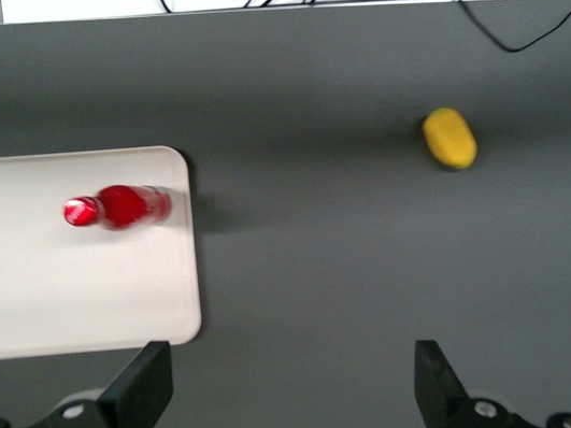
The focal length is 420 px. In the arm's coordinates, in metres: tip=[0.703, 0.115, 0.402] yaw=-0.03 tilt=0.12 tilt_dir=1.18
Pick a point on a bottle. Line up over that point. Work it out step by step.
Bottle: at (119, 208)
Where the gripper would land: (296, 240)
Error right in the picture: about -0.181 m
Error up in the picture: about 0.051 m
Picture right, in the arm's axes = (cos(yaw), sin(yaw)) = (cos(-0.03), sin(-0.03)) = (1.000, -0.030)
Picture up, in the arm's axes = (-sin(yaw), cos(yaw)) = (0.030, 1.000)
Move = error right * picture right + error up * picture up = -0.181 * (1.000, -0.030) + 0.051 * (0.030, 1.000) = (-0.179, 0.056) m
Goal = tip + move = (0.703, 0.115) + (-0.179, 0.056) = (0.524, 0.171) m
Distance to move = sqrt((-0.179)^2 + 0.056^2) = 0.188 m
Already lined up (within 0.02 m)? 0.188 >= 0.02, so no
